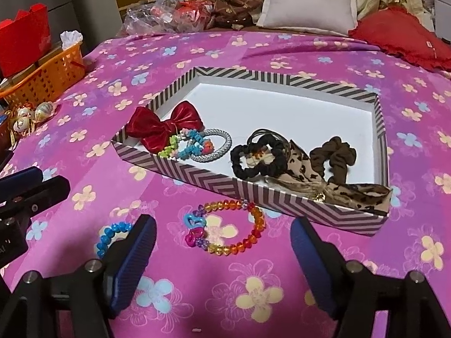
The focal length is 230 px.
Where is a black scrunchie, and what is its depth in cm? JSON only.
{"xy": [277, 167], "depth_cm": 22.7}
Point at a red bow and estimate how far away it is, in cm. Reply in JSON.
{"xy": [145, 126], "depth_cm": 31.0}
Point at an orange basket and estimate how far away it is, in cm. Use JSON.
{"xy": [43, 83], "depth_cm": 49.6}
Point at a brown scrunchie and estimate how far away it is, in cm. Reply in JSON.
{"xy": [341, 155], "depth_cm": 22.1}
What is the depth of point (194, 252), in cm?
20.3
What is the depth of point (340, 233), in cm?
19.3
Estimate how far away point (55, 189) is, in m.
0.131
